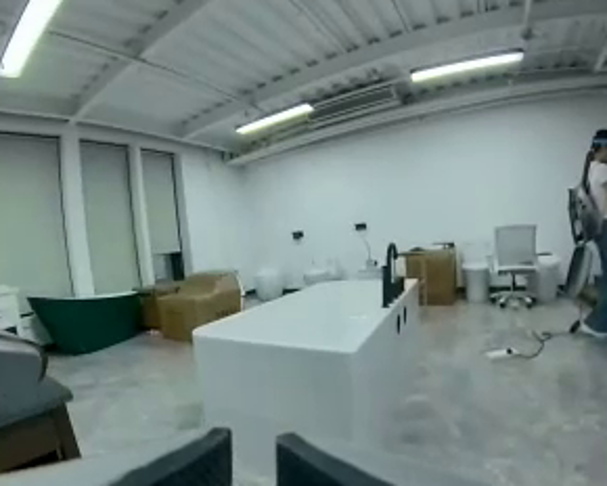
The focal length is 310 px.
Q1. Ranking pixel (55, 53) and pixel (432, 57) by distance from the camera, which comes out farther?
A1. Between pixel (432, 57) and pixel (55, 53), the one that lies farther from the camera is pixel (432, 57).

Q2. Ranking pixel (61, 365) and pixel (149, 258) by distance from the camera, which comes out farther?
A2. Between pixel (149, 258) and pixel (61, 365), the one that lies farther from the camera is pixel (149, 258).

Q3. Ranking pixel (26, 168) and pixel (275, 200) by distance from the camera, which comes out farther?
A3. Between pixel (275, 200) and pixel (26, 168), the one that lies farther from the camera is pixel (275, 200).

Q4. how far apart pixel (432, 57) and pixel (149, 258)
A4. The actual distance between pixel (432, 57) and pixel (149, 258) is close to 444 cm.

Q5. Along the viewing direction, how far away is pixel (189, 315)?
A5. Pixel (189, 315) lies at roughly 300 cm from the camera.

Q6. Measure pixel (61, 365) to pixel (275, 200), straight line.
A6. The distance separating pixel (61, 365) and pixel (275, 200) is roughly 429 cm.

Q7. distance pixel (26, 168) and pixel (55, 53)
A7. The real-world distance between pixel (26, 168) and pixel (55, 53) is approximately 145 cm.

